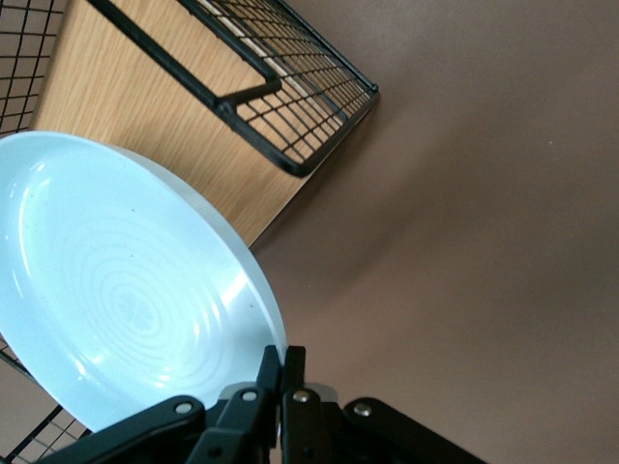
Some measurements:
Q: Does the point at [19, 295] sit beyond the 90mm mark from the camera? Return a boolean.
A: true
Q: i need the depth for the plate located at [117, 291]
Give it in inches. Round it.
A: 7in
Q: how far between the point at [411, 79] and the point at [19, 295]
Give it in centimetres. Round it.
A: 31cm
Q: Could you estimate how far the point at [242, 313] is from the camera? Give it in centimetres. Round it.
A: 16cm
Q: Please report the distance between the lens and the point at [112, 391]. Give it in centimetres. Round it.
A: 21cm
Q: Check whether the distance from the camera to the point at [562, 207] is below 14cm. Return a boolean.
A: false
